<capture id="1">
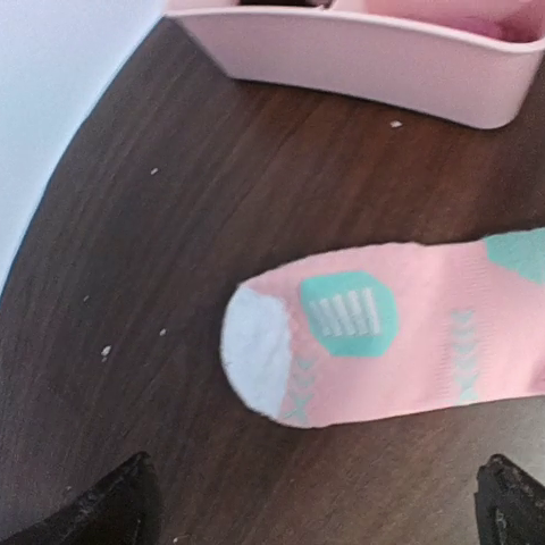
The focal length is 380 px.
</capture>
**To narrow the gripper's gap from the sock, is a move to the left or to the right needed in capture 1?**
right

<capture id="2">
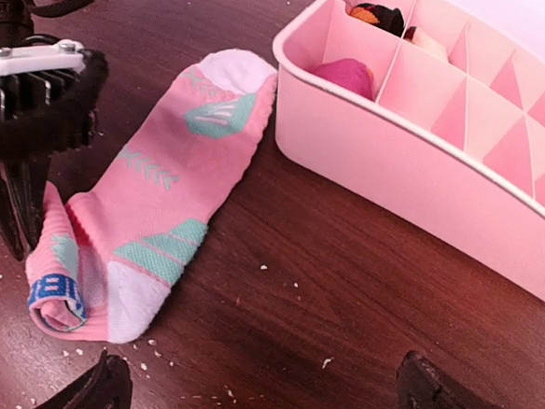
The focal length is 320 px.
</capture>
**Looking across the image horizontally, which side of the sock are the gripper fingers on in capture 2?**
right

